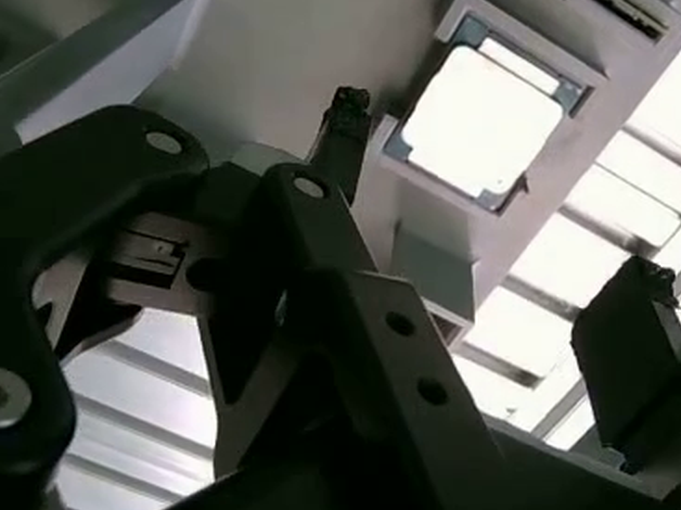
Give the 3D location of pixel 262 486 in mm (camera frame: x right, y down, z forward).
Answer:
(-7, 22, 70)

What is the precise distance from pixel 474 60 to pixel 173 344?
0.185 m

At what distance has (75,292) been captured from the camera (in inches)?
3.71

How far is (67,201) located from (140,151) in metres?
0.017

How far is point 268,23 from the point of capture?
0.247m

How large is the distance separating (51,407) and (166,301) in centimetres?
4.1

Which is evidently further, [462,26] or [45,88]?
[462,26]

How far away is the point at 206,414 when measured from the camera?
355 mm

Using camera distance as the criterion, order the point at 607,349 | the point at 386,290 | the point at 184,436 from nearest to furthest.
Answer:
the point at 386,290 < the point at 607,349 < the point at 184,436

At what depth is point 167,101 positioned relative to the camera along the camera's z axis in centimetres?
26.6

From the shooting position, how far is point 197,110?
0.267 m

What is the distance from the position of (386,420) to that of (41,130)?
0.110 m

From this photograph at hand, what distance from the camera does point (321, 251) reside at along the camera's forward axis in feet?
0.322

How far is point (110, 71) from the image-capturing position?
184mm

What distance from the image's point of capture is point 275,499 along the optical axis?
0.069m

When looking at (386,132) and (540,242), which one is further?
(540,242)

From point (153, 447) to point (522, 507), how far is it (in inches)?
12.93

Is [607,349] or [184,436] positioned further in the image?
[184,436]

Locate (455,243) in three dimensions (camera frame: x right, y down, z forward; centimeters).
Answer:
(4.5, -0.4, 28.2)

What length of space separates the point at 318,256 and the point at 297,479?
0.109ft

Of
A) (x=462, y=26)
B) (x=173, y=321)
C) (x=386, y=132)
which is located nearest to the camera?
(x=462, y=26)

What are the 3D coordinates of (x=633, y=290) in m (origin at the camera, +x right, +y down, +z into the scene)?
(0.057, 0.007, 0.137)

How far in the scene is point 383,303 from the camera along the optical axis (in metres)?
0.089
